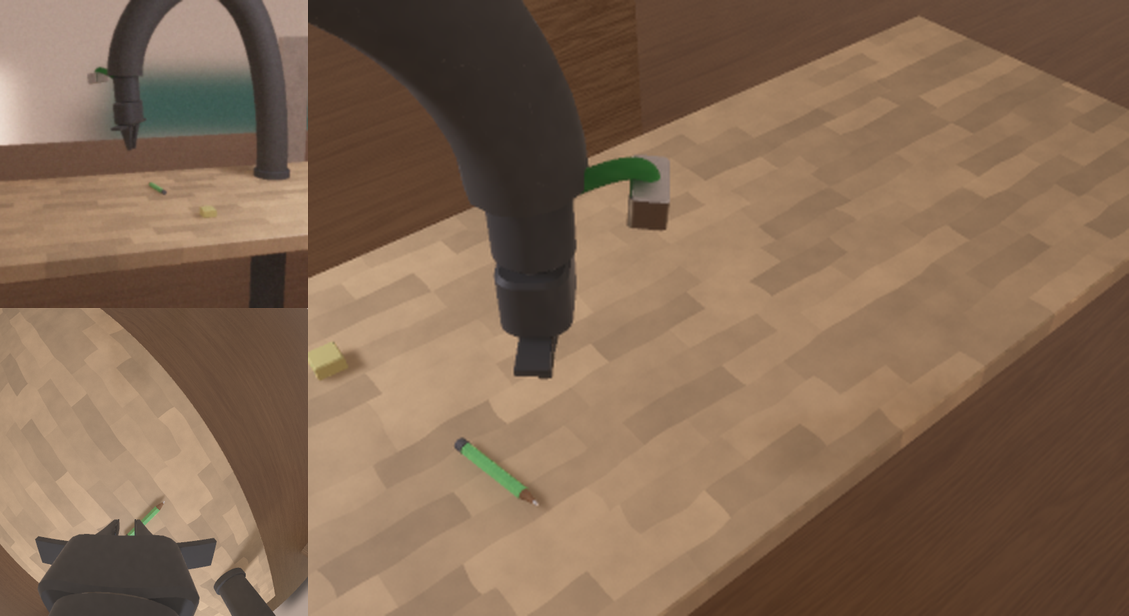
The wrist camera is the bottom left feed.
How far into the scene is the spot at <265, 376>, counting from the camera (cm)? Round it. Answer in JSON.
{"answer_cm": 96}
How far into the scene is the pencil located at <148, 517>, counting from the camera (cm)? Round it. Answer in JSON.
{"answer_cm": 24}
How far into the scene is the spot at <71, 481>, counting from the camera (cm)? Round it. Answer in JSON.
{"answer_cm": 23}
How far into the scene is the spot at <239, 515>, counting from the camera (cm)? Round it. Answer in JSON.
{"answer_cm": 29}
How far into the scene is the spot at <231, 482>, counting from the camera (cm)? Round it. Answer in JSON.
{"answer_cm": 27}
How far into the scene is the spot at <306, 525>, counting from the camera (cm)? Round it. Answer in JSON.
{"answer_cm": 133}
